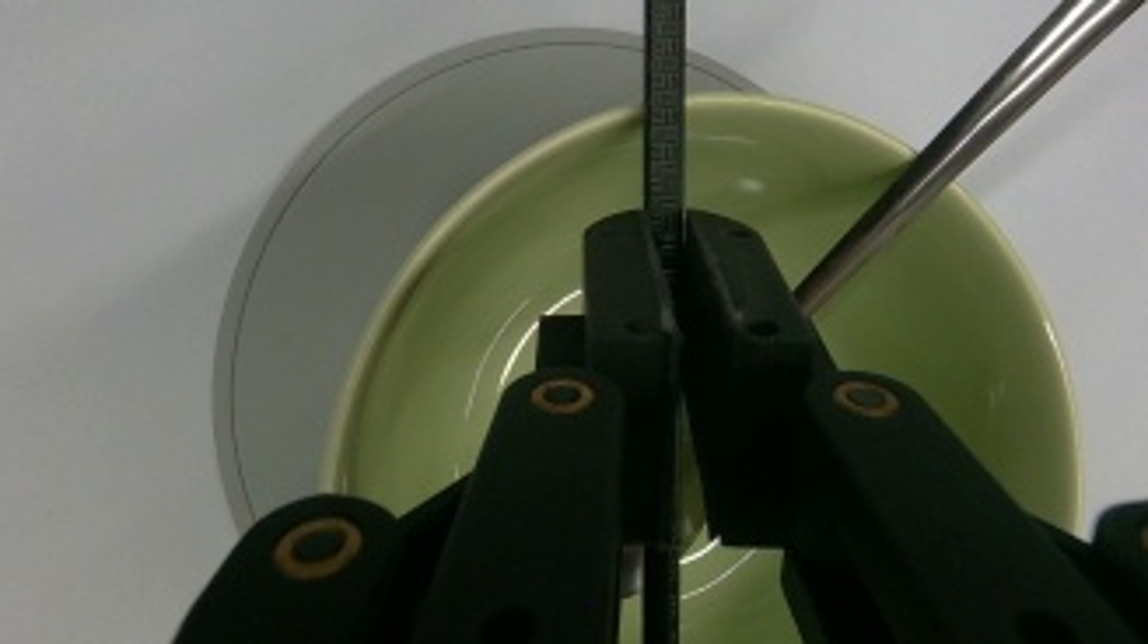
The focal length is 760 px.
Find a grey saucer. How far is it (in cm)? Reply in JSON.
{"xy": [446, 120], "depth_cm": 17.0}
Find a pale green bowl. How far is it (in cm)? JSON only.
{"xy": [936, 320], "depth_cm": 14.4}
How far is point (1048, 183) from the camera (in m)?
0.213
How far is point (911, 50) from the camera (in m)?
0.203
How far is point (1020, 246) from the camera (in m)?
0.210
